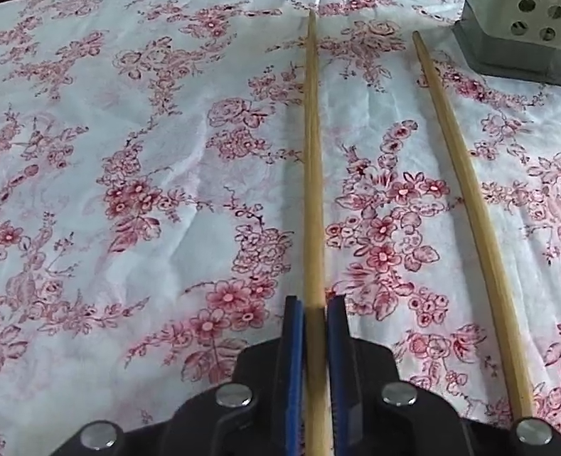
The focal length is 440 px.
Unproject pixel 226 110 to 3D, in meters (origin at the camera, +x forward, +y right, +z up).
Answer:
(0.193, -0.025, 0.053)

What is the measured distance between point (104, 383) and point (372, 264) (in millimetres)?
95

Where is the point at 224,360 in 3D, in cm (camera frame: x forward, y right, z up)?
(12.7, -1.7, -4.0)

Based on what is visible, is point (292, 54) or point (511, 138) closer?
point (511, 138)

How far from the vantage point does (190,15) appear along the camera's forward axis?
25.1cm

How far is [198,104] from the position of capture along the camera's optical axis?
0.644ft

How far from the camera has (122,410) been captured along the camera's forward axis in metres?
0.12

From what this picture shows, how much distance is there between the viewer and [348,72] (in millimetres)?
209

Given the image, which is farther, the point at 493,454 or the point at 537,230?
the point at 537,230

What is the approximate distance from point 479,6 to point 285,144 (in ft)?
0.46

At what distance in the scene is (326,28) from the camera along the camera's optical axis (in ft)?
0.78

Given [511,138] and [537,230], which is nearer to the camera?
[537,230]

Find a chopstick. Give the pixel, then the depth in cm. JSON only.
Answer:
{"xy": [313, 181], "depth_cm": 16.4}

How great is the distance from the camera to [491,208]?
0.16m

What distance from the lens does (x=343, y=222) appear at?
156 millimetres

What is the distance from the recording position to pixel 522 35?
0.19m

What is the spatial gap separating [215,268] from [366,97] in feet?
0.36
